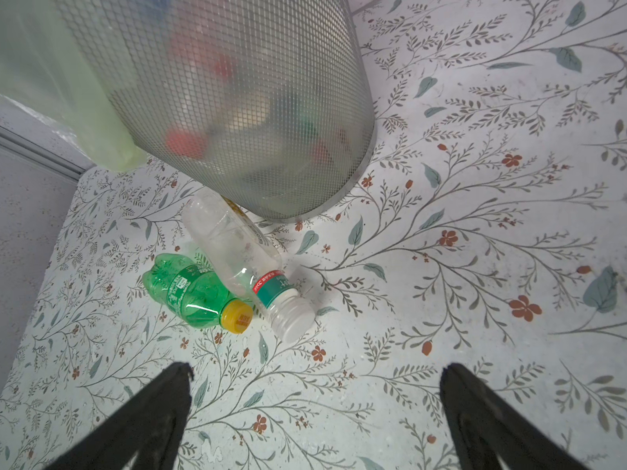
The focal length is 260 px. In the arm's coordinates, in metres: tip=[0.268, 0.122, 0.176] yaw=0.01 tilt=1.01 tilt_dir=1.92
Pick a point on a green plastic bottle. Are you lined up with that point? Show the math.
Green plastic bottle: pixel (183, 284)
Spot straight below the gripper: (405, 370)
Offset right in the picture ≈ -0.214 m
Offset up in the picture ≈ 0.080 m
Picture right, in the arm's axes = (cos(yaw), sin(yaw)) = (cos(0.01), sin(0.01)) = (1.000, 0.010)
Picture up, in the arm's axes = (-sin(yaw), cos(yaw)) = (-0.010, 1.000)
Move = offset right × picture right + offset up × picture up = -0.214 × (1.000, 0.010) + 0.080 × (-0.010, 1.000) = (-0.215, 0.078) m
Goal = tip + move = (0.268, 0.122) + (-0.215, 0.078) = (0.053, 0.200) m
Length of the move = √((-0.215)² + 0.078²) = 0.229 m
Lined up (within 0.02 m)? 0.229 ≥ 0.02, so no
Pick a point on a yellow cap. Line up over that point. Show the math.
Yellow cap: pixel (238, 312)
Spot straight below the gripper: (405, 370)
Offset right in the picture ≈ -0.152 m
Offset up in the picture ≈ 0.051 m
Picture right, in the arm's axes = (cos(yaw), sin(yaw)) = (cos(0.01), sin(0.01)) = (1.000, 0.010)
Picture up, in the arm's axes = (-sin(yaw), cos(yaw)) = (-0.010, 1.000)
Move = offset right × picture right + offset up × picture up = -0.152 × (1.000, 0.010) + 0.051 × (-0.010, 1.000) = (-0.153, 0.049) m
Goal = tip + move = (0.268, 0.122) + (-0.153, 0.049) = (0.115, 0.171) m
Length of the move = √((-0.153)² + 0.049²) = 0.161 m
Lined up before the move (within 0.02 m)? 0.161 ≥ 0.02, so no
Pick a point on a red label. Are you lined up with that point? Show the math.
Red label: pixel (272, 275)
Spot straight below the gripper: (405, 370)
Offset right in the picture ≈ -0.110 m
Offset up in the picture ≈ 0.081 m
Picture right, in the arm's axes = (cos(yaw), sin(yaw)) = (cos(0.01), sin(0.01)) = (1.000, 0.010)
Picture up, in the arm's axes = (-sin(yaw), cos(yaw)) = (-0.010, 1.000)
Move = offset right × picture right + offset up × picture up = -0.110 × (1.000, 0.010) + 0.081 × (-0.010, 1.000) = (-0.111, 0.080) m
Goal = tip + move = (0.268, 0.122) + (-0.111, 0.080) = (0.157, 0.202) m
Length of the move = √((-0.111)² + 0.080²) = 0.137 m
Lined up (within 0.02 m)? 0.137 ≥ 0.02, so no
